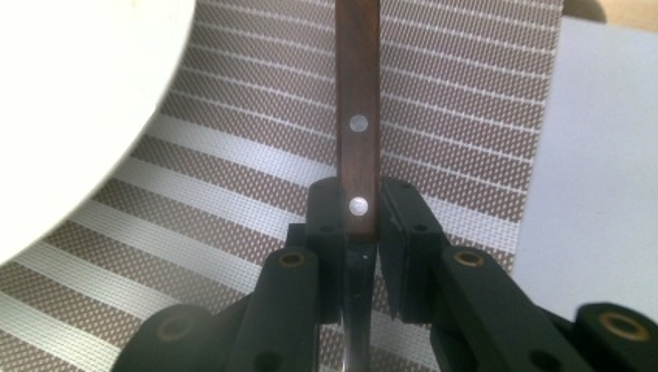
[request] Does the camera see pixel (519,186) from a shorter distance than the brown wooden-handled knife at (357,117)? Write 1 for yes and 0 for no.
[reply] 0
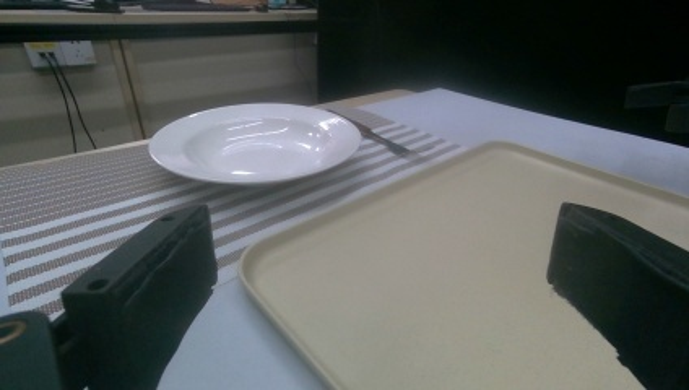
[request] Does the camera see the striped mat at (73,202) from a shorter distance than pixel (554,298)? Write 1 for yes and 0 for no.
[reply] 0
